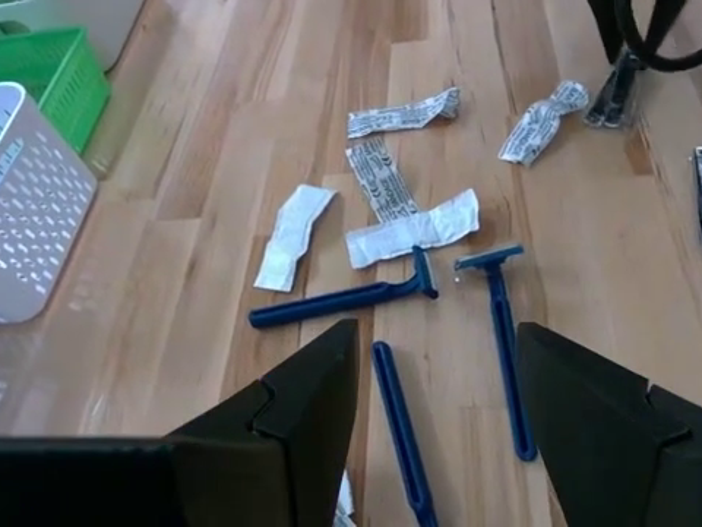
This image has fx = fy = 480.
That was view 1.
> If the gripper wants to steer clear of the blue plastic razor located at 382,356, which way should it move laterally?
right
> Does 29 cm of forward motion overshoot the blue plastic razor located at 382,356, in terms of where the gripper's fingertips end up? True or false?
true
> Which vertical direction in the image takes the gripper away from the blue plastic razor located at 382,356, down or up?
up
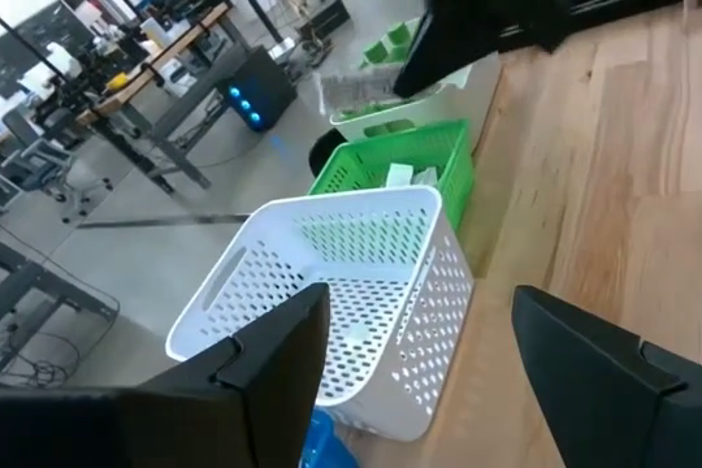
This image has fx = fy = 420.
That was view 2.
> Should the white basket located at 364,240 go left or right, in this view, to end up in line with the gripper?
right
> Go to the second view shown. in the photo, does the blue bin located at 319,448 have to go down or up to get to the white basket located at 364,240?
up
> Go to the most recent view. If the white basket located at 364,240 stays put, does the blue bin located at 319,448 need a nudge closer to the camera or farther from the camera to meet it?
farther
